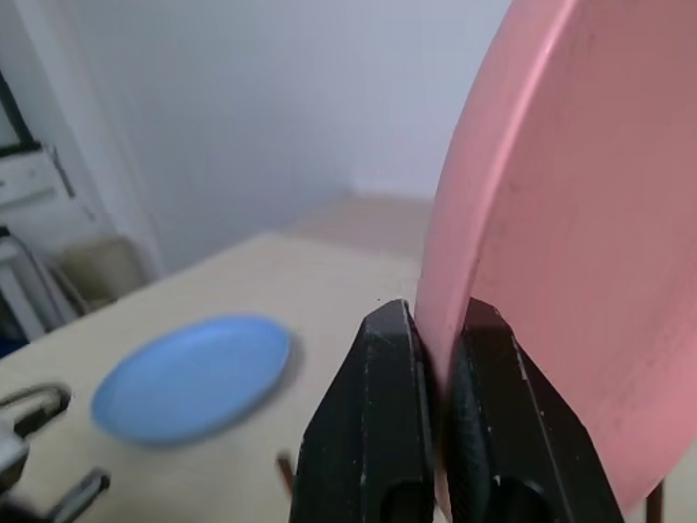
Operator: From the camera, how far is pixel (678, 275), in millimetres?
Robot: about 168 millimetres
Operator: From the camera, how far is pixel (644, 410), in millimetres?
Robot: about 173 millimetres
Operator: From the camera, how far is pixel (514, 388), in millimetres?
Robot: about 66 millimetres
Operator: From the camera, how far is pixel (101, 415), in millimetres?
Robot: about 487 millimetres
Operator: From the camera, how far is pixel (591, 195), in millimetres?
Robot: about 113 millimetres
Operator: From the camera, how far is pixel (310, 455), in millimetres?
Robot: about 63 millimetres
